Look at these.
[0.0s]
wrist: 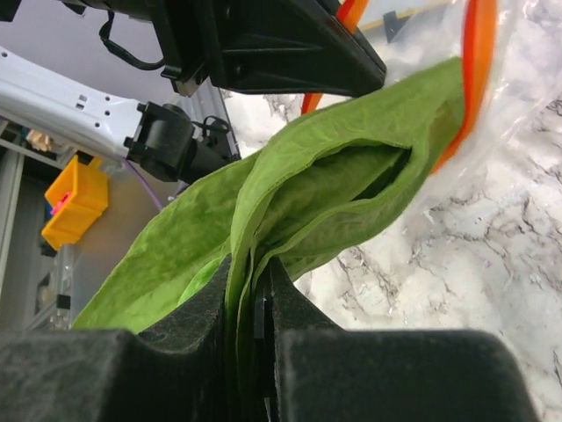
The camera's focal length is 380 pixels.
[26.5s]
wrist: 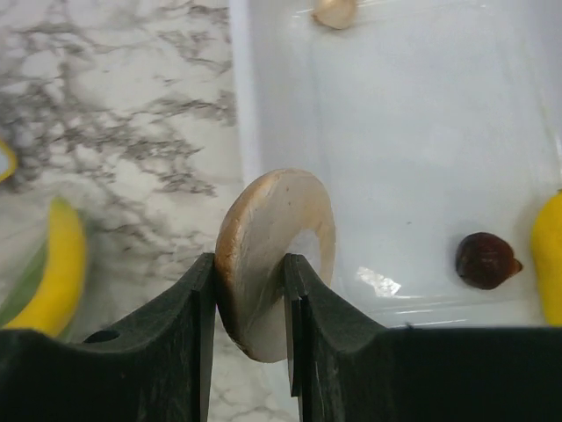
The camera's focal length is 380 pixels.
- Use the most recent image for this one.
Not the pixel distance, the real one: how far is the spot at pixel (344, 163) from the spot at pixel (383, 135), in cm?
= 5.0
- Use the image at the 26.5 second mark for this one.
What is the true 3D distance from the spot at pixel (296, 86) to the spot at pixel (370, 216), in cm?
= 16.4
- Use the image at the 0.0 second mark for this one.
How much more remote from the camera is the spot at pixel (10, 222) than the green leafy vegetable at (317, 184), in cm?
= 192.8
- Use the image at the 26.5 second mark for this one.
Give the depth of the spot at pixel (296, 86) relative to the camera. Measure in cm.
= 42.0
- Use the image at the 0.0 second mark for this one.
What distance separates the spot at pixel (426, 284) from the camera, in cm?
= 33.0
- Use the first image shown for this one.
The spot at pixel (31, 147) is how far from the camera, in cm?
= 227.4
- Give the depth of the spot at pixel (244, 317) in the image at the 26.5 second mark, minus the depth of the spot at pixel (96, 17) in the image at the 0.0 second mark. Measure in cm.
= -49.3
